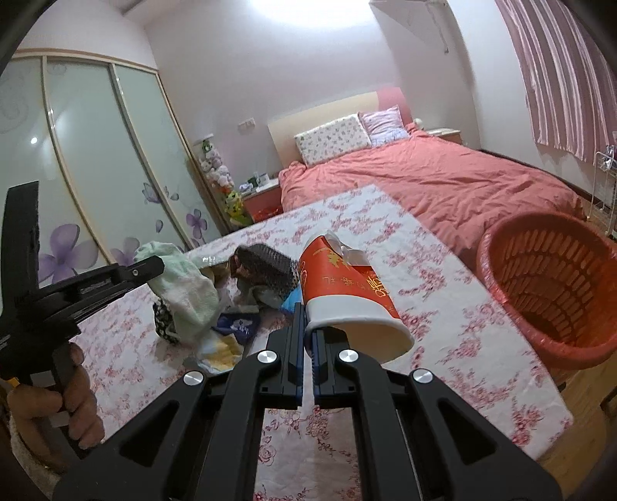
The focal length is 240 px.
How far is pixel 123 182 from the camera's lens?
112.3 cm

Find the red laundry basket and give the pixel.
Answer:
(555, 293)

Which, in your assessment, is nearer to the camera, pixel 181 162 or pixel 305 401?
pixel 305 401

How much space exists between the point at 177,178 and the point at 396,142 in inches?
75.87

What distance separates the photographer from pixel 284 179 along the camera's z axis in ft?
6.409

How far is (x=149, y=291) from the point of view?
46.0 cm

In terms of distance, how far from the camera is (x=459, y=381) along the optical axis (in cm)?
13.0

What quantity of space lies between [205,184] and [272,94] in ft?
3.690

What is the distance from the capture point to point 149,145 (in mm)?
1405

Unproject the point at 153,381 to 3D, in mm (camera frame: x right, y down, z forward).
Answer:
(-200, 169, 222)

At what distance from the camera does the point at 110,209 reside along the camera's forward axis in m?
0.983

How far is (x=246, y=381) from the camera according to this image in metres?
0.065

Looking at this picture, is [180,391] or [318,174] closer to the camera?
[180,391]

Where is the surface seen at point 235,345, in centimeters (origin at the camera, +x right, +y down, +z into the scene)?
(-7.7, 9.9, 22.5)

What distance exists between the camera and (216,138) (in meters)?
2.076

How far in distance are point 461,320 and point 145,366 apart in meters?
0.391

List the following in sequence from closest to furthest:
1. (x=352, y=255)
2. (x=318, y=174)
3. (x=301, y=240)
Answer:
(x=352, y=255) → (x=301, y=240) → (x=318, y=174)

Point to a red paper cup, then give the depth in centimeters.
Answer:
(343, 285), 11.5 centimeters

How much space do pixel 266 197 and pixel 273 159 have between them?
18.21 inches
